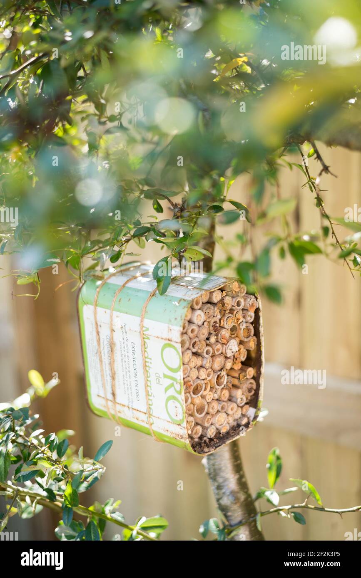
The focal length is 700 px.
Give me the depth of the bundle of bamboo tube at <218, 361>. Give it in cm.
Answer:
59.0 cm.
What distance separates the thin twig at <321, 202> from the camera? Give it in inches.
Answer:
22.0 in.
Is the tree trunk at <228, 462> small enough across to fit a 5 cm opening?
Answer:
Yes.
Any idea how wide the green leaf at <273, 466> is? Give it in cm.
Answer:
1.6 cm.
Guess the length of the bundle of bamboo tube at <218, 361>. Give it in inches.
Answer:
5.2 in.
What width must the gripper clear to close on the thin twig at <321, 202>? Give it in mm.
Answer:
3 mm.
